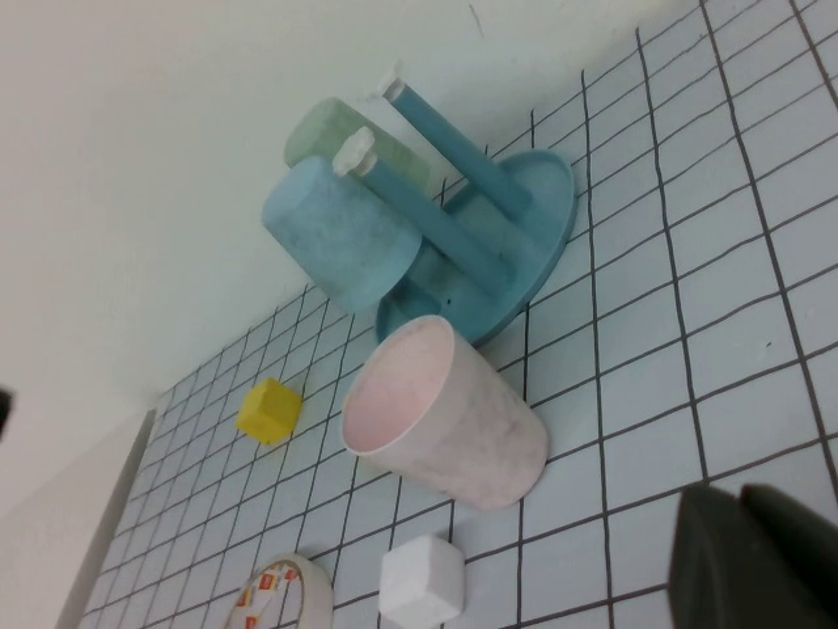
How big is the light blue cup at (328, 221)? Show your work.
Real size ≈ 9.9 cm
Endpoints: (283, 179), (395, 284)
Size in the image = sqrt((395 - 283)^2 + (284 - 179)^2) = 154 px
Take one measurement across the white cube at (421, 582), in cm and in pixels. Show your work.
Real size ≈ 4.2 cm
Endpoints: (381, 582), (464, 582)
Size in the image = 464 - 381 = 83 px
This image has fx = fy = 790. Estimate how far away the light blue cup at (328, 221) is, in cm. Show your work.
Depth = focal length * real size / size in the image = 790 * 9.9 / 154 = 50.8 cm
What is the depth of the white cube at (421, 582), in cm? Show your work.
Depth = focal length * real size / size in the image = 790 * 4.2 / 83 = 40.0 cm
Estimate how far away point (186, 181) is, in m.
0.760
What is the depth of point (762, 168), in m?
0.418
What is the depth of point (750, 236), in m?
0.397
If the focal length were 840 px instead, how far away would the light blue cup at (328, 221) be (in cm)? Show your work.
Depth = focal length * real size / size in the image = 840 * 9.9 / 154 = 54.0 cm
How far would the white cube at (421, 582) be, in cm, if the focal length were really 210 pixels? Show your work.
Depth = focal length * real size / size in the image = 210 * 4.2 / 83 = 10.6 cm
